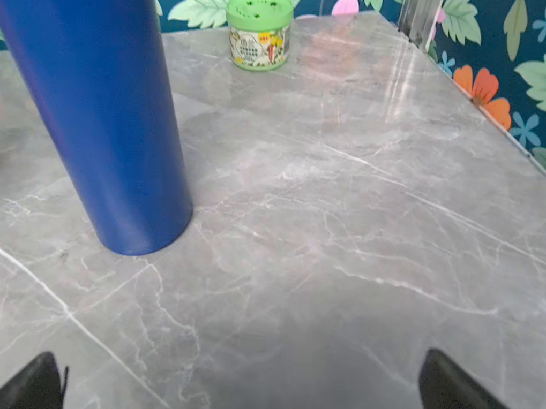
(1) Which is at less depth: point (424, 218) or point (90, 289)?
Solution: point (90, 289)
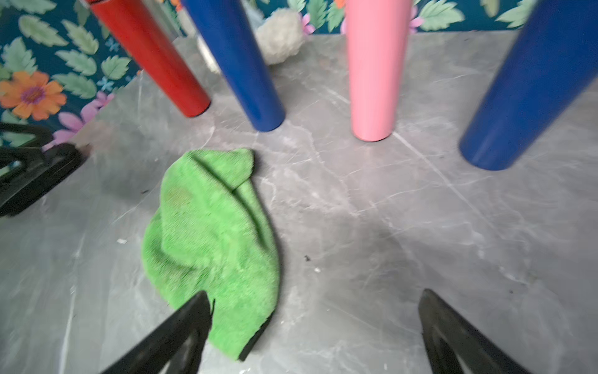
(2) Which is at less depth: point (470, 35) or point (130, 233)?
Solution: point (130, 233)
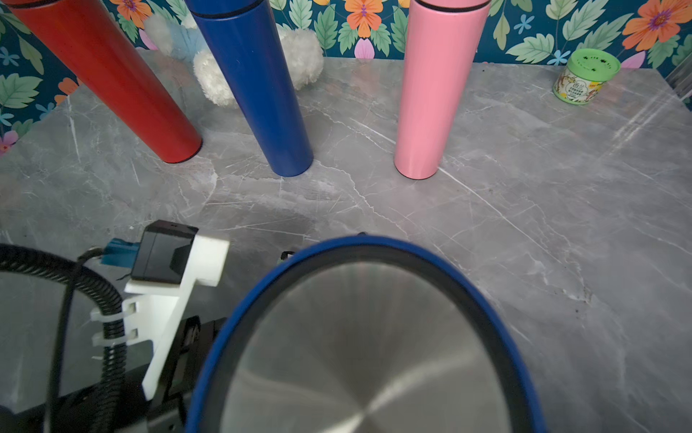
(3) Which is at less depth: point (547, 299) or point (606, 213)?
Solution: point (547, 299)
